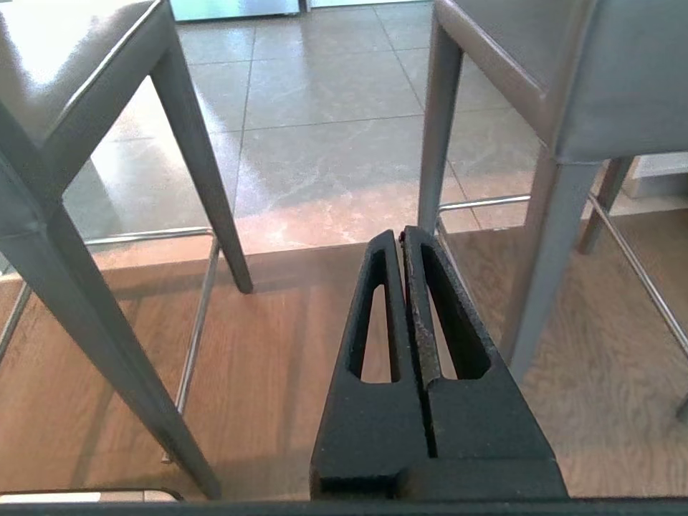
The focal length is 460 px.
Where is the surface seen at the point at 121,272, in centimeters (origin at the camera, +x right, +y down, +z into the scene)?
(-50.9, 3.4, 108.4)

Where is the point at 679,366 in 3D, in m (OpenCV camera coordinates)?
(0.630, 0.204, 0.821)

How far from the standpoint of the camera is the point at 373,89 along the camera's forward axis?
1.733 m

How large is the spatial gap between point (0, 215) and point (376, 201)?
3.165ft

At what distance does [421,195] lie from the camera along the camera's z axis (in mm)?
880

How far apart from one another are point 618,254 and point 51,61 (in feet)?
3.588

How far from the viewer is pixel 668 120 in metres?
0.350

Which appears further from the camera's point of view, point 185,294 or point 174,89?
point 185,294

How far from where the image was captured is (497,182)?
1257 mm

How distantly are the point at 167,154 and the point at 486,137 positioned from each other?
0.998 metres

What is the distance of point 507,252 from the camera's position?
1.063 meters

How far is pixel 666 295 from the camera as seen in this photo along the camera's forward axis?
93.4 centimetres

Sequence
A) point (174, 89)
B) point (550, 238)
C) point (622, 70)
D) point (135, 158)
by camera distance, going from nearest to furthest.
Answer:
point (622, 70), point (550, 238), point (174, 89), point (135, 158)

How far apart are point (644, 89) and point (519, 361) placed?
338 mm

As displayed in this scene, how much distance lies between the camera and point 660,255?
1.010 meters

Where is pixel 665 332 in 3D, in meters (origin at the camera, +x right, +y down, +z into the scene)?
(0.641, 0.148, 0.875)

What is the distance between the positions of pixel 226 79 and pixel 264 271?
3.673ft

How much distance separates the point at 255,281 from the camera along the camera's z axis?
1.042 metres

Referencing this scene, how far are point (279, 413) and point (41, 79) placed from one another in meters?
0.603

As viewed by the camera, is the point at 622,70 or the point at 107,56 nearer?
the point at 622,70

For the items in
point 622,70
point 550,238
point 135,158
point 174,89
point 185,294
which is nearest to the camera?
point 622,70

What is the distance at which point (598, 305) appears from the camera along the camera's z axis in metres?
0.929

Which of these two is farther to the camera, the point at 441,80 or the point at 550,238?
the point at 441,80
